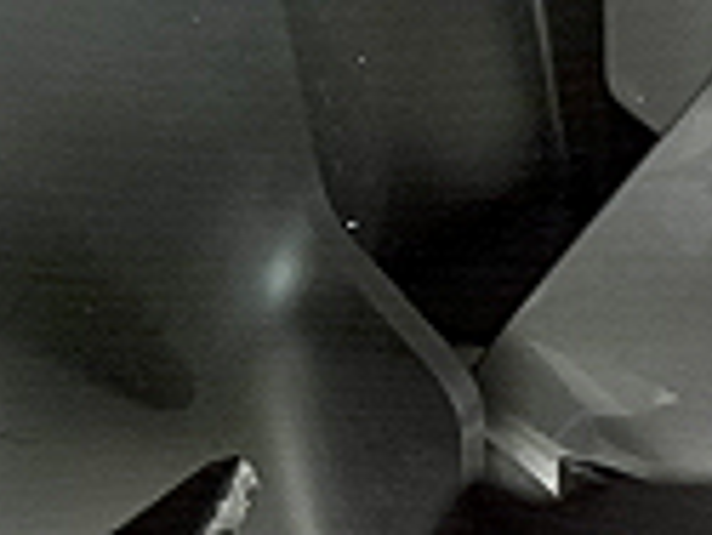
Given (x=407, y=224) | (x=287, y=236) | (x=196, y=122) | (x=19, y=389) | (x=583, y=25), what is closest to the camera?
(x=19, y=389)

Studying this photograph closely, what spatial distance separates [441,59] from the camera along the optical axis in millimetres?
232

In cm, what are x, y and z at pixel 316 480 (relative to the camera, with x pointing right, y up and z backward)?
(-1.3, -6.8, -16.0)

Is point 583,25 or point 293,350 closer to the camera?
point 293,350

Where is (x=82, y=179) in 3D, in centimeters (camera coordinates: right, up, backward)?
(-6.1, 2.0, -10.8)

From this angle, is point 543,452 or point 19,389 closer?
point 19,389

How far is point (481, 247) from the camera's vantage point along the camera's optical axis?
0.25m

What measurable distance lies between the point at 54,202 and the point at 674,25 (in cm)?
35.7

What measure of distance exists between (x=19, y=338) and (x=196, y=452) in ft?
0.18

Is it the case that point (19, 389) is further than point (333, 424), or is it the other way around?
point (333, 424)

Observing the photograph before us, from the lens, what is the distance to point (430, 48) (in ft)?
0.74

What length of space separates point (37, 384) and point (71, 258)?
0.094 ft

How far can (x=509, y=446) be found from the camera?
0.512 ft

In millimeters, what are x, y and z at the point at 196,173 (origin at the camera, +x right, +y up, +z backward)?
(-40, 24, -127)

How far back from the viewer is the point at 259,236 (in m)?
0.14

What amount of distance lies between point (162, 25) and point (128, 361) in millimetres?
80

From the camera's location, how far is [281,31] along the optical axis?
13.9 cm

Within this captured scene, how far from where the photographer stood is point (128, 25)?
11.2 cm

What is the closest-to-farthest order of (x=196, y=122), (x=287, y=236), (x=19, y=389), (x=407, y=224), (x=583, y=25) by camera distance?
(x=19, y=389) → (x=196, y=122) → (x=287, y=236) → (x=407, y=224) → (x=583, y=25)

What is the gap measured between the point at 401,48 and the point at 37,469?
195 millimetres

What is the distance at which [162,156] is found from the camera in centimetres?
12.0

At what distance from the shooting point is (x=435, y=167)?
9.39 inches
